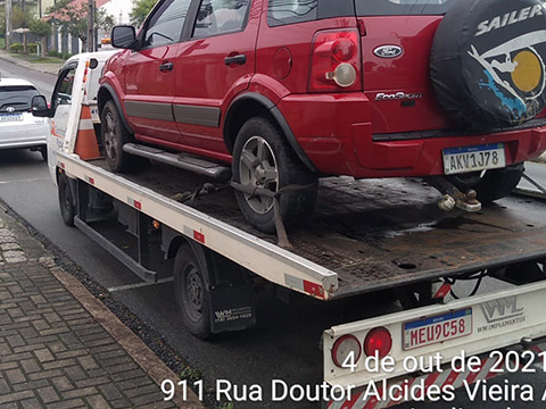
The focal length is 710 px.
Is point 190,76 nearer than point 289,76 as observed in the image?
No

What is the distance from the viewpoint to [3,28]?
70642 mm

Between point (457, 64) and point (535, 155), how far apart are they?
112cm

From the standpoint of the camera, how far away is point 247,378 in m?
4.52

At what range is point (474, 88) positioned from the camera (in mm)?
3669

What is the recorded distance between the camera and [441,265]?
359 cm

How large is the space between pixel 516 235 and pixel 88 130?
15.8 ft

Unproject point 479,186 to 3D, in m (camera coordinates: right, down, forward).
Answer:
(1.40, -0.13, 4.95)

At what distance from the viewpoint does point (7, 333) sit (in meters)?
4.97

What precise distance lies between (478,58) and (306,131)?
95 centimetres

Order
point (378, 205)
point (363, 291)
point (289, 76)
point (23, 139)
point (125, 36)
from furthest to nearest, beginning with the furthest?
1. point (23, 139)
2. point (125, 36)
3. point (378, 205)
4. point (289, 76)
5. point (363, 291)

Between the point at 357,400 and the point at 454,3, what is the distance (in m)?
2.12

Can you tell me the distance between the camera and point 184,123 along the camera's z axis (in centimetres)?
520

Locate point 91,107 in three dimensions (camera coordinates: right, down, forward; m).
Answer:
(-1.95, -1.04, 7.45)

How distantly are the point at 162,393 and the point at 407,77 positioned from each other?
2.27 m

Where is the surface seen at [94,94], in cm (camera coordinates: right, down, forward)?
(-193, -119, 753)

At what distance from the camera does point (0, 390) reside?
13.6ft

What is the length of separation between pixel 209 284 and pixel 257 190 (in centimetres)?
80

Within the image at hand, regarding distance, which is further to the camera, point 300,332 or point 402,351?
point 300,332

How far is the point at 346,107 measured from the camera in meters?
3.65

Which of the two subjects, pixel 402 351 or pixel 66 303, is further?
pixel 66 303

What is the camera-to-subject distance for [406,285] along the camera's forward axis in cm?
362

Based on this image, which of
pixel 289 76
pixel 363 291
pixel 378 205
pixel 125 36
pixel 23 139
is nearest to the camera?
pixel 363 291
